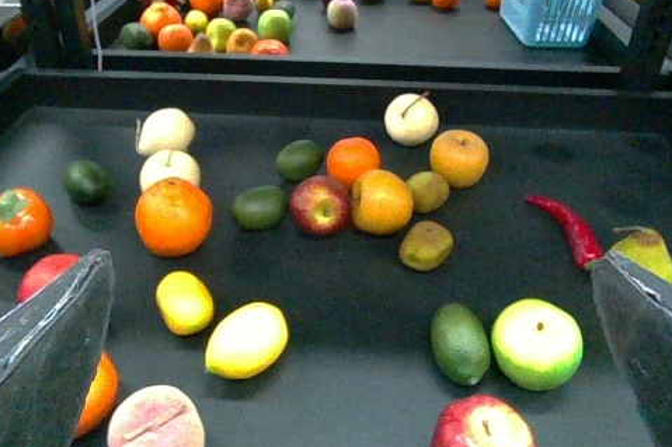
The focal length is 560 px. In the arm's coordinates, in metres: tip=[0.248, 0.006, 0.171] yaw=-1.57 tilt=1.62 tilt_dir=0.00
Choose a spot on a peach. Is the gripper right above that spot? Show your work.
Peach: pixel (157, 429)
Where the gripper would land: below the image
Offset right in the image ~ -0.136 m
Offset up in the image ~ 0.218 m
Image right, in the arm's axes = (cos(yaw), sin(yaw)) = (cos(-1.57), sin(-1.57)) = (0.001, -1.000)
Image up, in the arm's axes = (-sin(yaw), cos(yaw)) = (1.000, 0.001)
Move = offset right * image right + offset up * image up = -0.136 * (0.001, -1.000) + 0.218 * (1.000, 0.001) = (0.218, 0.136) m
New position = tip + move = (0.248, 0.006) + (0.218, 0.136) = (0.466, 0.142) m
Distance to move = sqrt(0.218**2 + 0.136**2) = 0.257 m
Lined up (within 0.02 m)? 0.257 >= 0.02, so no
